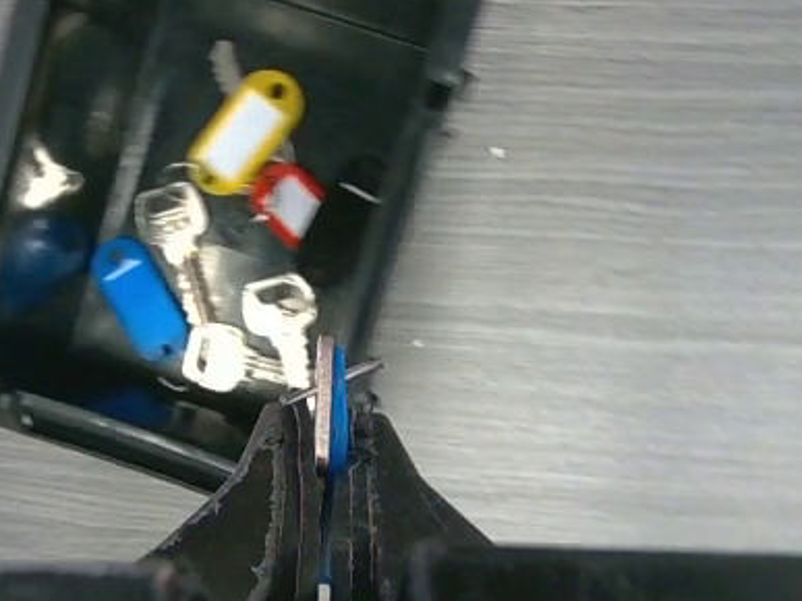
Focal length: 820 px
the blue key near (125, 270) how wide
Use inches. 0.9 inches
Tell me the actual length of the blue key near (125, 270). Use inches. 1.9 inches
